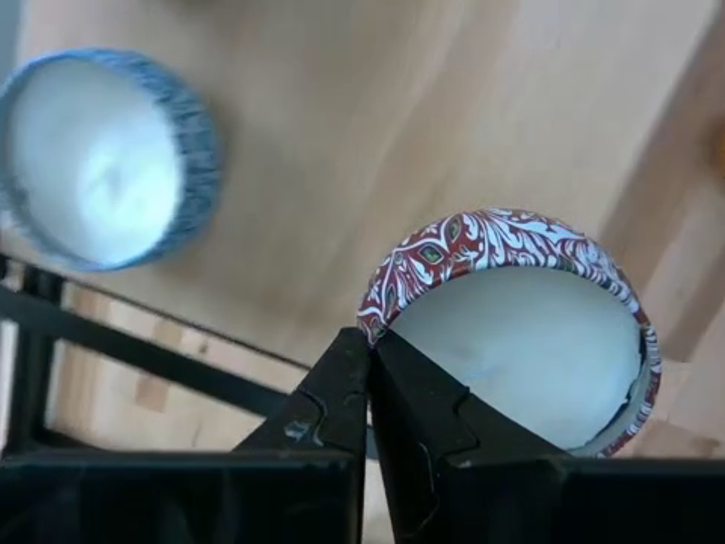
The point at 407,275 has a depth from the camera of 0.102 m.
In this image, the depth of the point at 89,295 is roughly 0.337 m.
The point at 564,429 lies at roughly 0.119 m from the camera.
